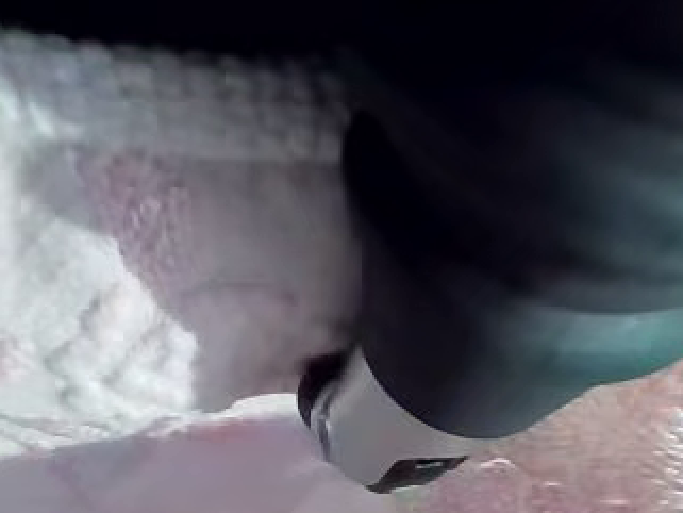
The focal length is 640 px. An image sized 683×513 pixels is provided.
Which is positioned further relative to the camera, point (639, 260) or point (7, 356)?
point (7, 356)

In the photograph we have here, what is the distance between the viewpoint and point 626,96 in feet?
0.174

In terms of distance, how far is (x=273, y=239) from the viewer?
0.098 meters

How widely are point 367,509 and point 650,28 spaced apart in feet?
0.391

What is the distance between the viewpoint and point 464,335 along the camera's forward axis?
2.69 inches

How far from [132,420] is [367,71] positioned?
80mm

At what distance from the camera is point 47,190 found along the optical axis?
9.3 centimetres

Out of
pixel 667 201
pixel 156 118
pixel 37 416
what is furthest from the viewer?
pixel 37 416

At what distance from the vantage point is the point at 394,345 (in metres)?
0.078

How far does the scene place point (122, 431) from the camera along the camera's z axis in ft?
0.417

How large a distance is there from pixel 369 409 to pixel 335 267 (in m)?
0.023

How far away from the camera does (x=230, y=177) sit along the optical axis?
93 millimetres

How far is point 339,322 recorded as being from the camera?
0.101 m

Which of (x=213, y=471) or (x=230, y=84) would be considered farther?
(x=213, y=471)

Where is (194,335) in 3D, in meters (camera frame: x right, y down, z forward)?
(-0.023, 0.012, 0.101)

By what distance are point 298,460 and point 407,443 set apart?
0.208ft

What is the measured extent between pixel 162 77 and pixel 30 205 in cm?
2.6

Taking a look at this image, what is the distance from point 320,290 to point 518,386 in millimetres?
39

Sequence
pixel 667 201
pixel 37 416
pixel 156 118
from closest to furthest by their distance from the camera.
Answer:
pixel 667 201, pixel 156 118, pixel 37 416

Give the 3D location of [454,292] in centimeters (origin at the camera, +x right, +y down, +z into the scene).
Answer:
(1.2, 0.4, 6.7)

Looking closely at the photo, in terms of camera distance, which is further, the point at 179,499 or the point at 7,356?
the point at 179,499

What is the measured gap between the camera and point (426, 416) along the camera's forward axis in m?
0.079

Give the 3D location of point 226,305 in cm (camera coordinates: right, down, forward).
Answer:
(-1.8, 0.8, 10.0)
